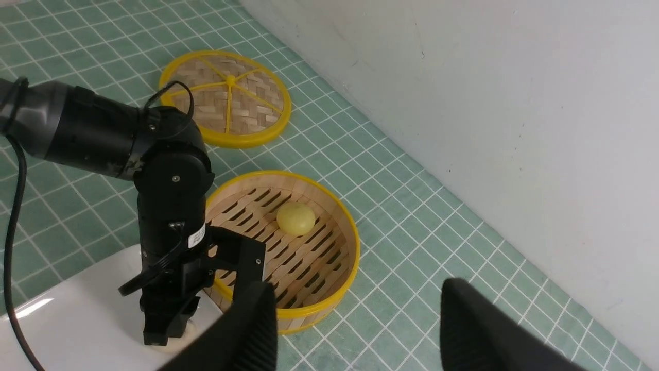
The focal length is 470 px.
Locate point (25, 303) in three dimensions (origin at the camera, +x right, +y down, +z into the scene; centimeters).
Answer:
(-34.9, 12.1, 52.0)

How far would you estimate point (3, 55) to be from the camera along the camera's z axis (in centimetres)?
76.3

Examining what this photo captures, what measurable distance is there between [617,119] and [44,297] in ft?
2.46

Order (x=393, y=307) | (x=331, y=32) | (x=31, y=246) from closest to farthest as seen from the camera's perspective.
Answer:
(x=31, y=246), (x=393, y=307), (x=331, y=32)

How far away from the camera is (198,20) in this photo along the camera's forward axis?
3.216 feet

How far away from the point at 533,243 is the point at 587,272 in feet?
0.31

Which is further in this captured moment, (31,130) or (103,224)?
(103,224)

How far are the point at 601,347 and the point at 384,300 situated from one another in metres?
0.38

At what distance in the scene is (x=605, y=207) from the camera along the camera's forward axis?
27.71 inches

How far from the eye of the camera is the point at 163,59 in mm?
874

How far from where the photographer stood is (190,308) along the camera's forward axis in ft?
1.54

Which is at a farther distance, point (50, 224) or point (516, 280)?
point (516, 280)

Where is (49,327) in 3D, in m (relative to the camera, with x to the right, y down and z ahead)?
(-0.327, 0.151, 0.529)

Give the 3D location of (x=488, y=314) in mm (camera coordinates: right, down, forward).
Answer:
(30, 25, 95)

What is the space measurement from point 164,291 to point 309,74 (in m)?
0.65

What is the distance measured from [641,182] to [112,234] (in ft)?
2.39

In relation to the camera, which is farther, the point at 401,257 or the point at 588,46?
the point at 401,257

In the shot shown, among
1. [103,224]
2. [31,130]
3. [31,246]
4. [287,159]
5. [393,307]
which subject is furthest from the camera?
[287,159]

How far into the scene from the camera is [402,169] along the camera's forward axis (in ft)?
2.92

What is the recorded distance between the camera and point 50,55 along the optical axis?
795 mm

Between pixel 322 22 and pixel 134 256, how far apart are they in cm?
57.4

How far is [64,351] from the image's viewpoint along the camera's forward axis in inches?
20.50

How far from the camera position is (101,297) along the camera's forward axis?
565mm
